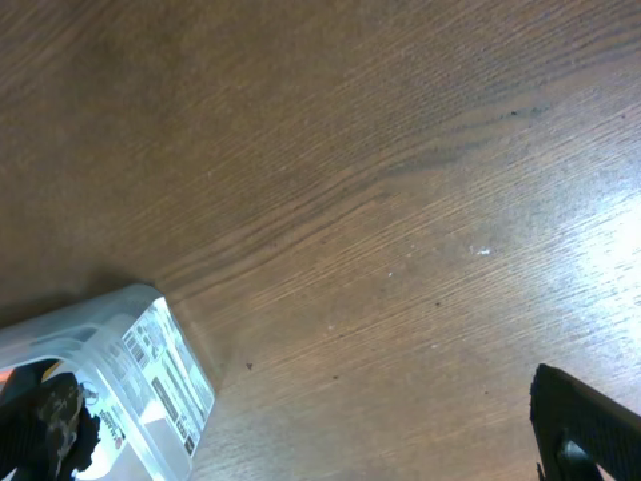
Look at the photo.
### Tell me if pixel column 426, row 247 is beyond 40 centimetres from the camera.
no

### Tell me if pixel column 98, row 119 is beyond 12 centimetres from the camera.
yes

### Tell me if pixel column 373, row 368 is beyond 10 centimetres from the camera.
yes

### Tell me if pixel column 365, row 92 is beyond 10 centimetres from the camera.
yes

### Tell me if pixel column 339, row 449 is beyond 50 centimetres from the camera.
no

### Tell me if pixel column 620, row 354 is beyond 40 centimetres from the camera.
no

